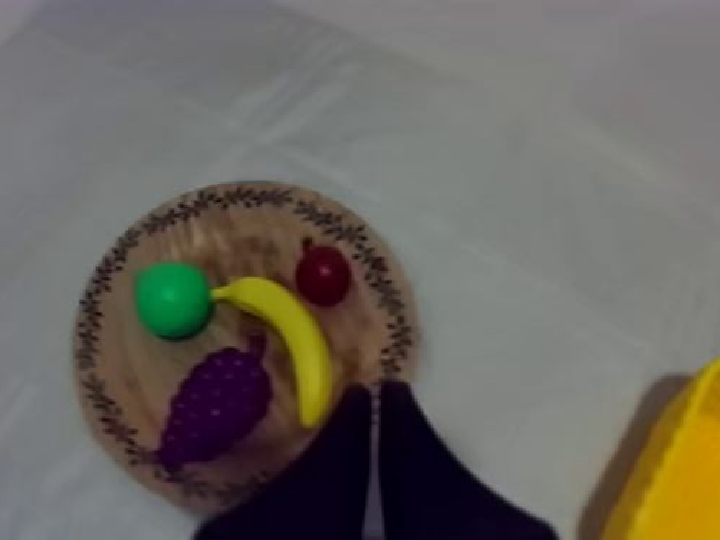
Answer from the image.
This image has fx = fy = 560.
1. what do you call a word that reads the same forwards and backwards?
It's called a palindrome.
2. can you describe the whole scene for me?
A round wooden plate with a dark leafy border sits on a pale surface, with several pieces of toy fruit on it. Dark gripper fingers reach in from the bottom edge. Part of a bright yellow object shows at the lower right.
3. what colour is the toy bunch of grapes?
The bunch of grapes is purple.
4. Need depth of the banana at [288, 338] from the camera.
43.5cm.
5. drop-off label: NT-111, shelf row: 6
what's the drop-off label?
it's NT-111
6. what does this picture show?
It shows a robot gripper above a round wooden plate holding some toy fruit.
